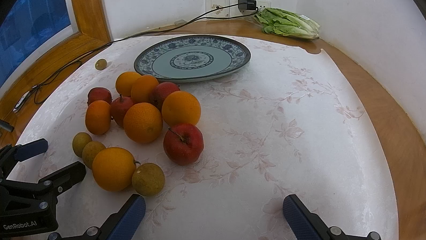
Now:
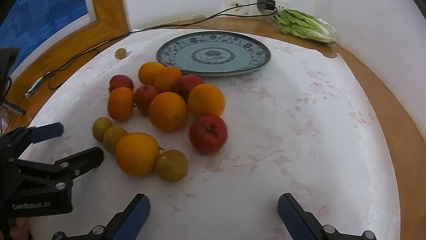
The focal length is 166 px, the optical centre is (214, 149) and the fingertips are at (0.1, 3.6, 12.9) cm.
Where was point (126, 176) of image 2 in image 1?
[105, 191]
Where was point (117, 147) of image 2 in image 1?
[94, 163]
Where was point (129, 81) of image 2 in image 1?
[106, 93]
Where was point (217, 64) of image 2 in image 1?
[196, 68]
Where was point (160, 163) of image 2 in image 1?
[135, 177]
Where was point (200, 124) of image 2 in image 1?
[173, 135]
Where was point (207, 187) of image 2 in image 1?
[186, 199]
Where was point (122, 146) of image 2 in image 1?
[97, 162]
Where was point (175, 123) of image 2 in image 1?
[149, 135]
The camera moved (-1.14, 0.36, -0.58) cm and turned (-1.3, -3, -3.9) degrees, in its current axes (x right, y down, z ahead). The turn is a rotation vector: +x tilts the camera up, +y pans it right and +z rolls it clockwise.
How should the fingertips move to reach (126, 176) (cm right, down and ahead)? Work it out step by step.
In image 1: (105, 191)
Lens distortion: too large to triangulate
Depth ≈ 12.6 cm
Right of the camera ≈ -7.5 cm
Down from the camera ≈ 2.3 cm
From the fingertips = (right, down, depth) - fingertips = (-7.5, 2.3, 12.6) - (0.1, 3.6, 12.9) = (-7.6, -1.3, -0.3) cm
Would the fingertips close on that exact spot? no
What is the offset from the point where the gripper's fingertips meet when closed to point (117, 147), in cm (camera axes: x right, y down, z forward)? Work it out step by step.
In image 1: (94, 163)
Lens distortion: too large to triangulate
Depth ≈ 11.0 cm
Right of the camera ≈ -7.3 cm
Down from the camera ≈ -0.1 cm
From the fingertips = (right, down, depth) - fingertips = (-7.3, -0.1, 11.0) - (0.1, 3.6, 12.9) = (-7.4, -3.7, -1.9) cm
Would the fingertips close on that exact spot? no
